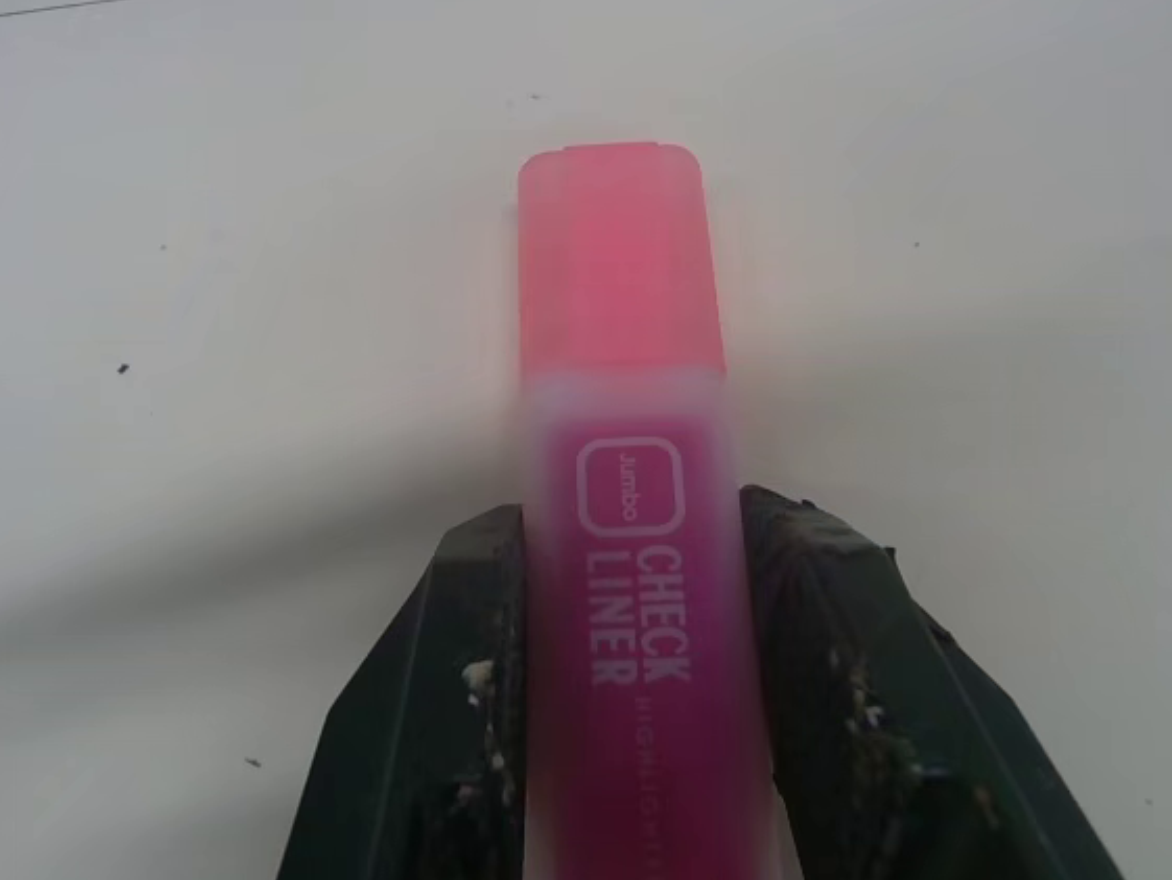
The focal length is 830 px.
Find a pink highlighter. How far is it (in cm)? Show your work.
Location: (648, 743)
Opposite edges: (532, 554), (740, 549)
Apparent size = √((740 − 532)² + (554 − 549)²) = 208 px
True size ≈ 2.1 cm
Depth = focal length × true size / apparent size = 830 × 2.1 / 208 = 8.4 cm
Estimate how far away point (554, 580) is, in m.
0.083
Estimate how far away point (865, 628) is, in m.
0.067
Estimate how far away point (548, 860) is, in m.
0.077
